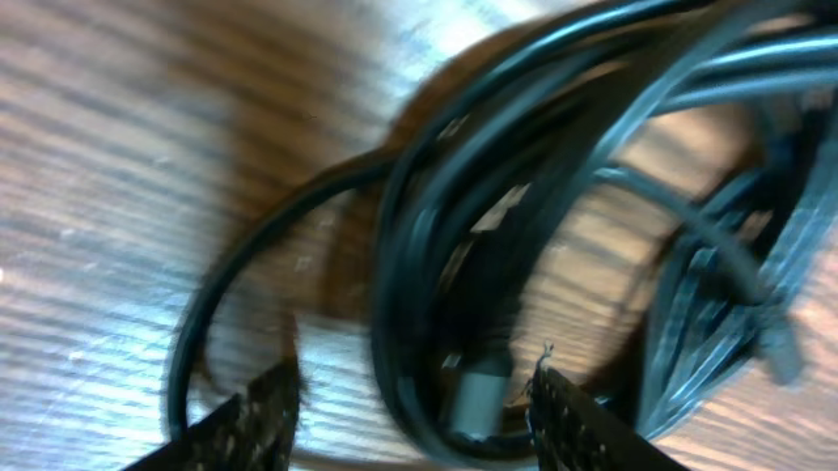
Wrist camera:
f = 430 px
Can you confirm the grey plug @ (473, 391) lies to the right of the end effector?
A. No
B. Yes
B.
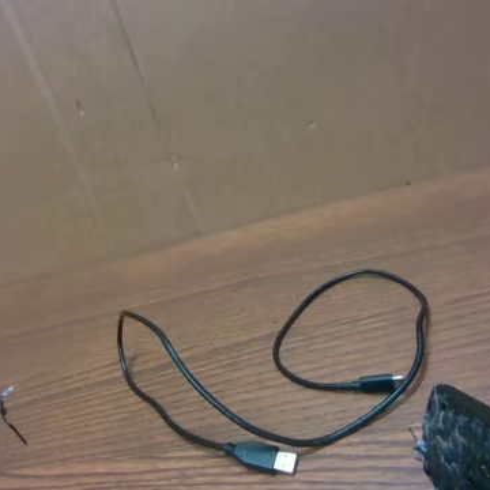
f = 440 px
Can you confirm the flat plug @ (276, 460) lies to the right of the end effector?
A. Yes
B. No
A.
